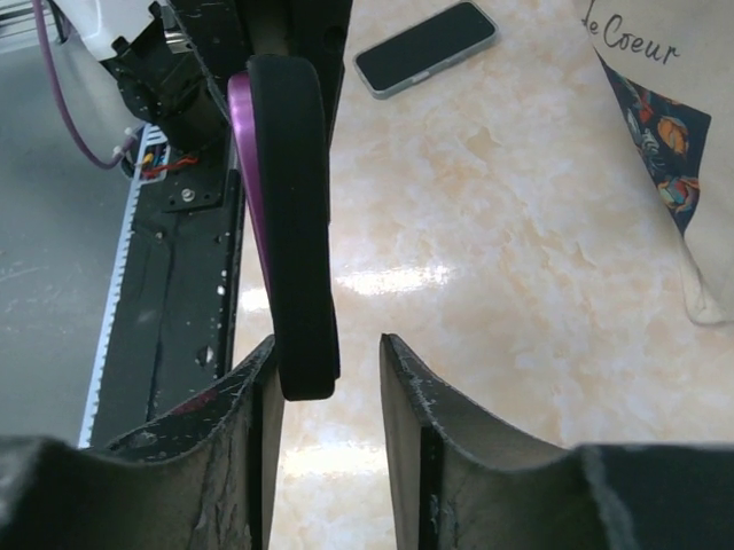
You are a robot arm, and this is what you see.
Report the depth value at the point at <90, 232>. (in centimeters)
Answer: roughly 53.3 centimeters
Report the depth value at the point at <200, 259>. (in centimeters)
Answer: roughly 48.9 centimeters
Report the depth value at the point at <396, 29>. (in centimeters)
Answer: roughly 58.2 centimeters
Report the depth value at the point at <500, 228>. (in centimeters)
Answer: roughly 44.3 centimeters
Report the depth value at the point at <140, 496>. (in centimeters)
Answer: roughly 4.6 centimeters
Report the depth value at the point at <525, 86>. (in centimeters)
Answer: roughly 50.6 centimeters
